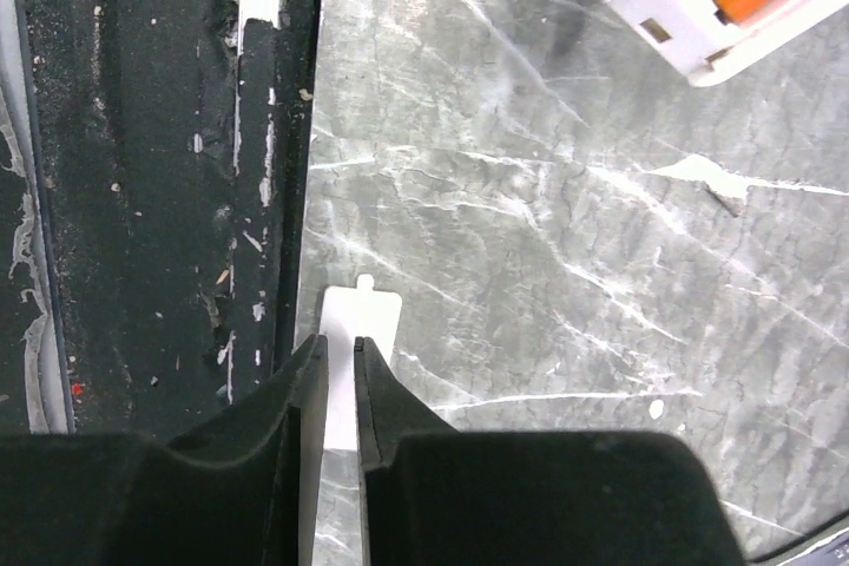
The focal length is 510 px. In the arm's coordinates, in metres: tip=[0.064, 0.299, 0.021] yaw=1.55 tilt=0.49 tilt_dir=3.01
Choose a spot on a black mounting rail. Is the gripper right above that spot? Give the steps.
Black mounting rail: at (144, 212)
Where the gripper would land: (337, 322)
Gap right in the image ~ -0.054 m
Gap up in the image ~ 0.038 m
Image right, in the arm's axes = (cos(yaw), sin(yaw)) = (cos(1.55), sin(1.55)) = (0.021, 1.000)
Image up, in the arm's axes = (-sin(yaw), cos(yaw)) = (-1.000, 0.021)
Move = gap right * image right + gap up * image up = -0.054 * (0.021, 1.000) + 0.038 * (-1.000, 0.021) = (-0.039, -0.053) m
Target = tip + move = (0.064, 0.299) + (-0.039, -0.053) = (0.025, 0.246) m
Length of the move = sqrt((-0.039)**2 + (-0.053)**2) = 0.066 m
Lined up (within 0.02 m)? 0.066 >= 0.02, so no
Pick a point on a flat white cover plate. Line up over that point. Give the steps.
Flat white cover plate: at (362, 309)
Where the gripper would land: (337, 322)
Gap right in the image ~ 0.008 m
Gap up in the image ~ 0.004 m
Image right, in the arm's axes = (cos(yaw), sin(yaw)) = (cos(1.55), sin(1.55)) = (0.021, 1.000)
Image up, in the arm's axes = (-sin(yaw), cos(yaw)) = (-1.000, 0.021)
Move = gap right * image right + gap up * image up = 0.008 * (0.021, 1.000) + 0.004 * (-1.000, 0.021) = (-0.004, 0.008) m
Target = tip + move = (0.064, 0.299) + (-0.004, 0.008) = (0.060, 0.307) m
Length of the move = sqrt((-0.004)**2 + 0.008**2) = 0.009 m
Lined up before the move (within 0.02 m)? 0.009 < 0.02, so yes
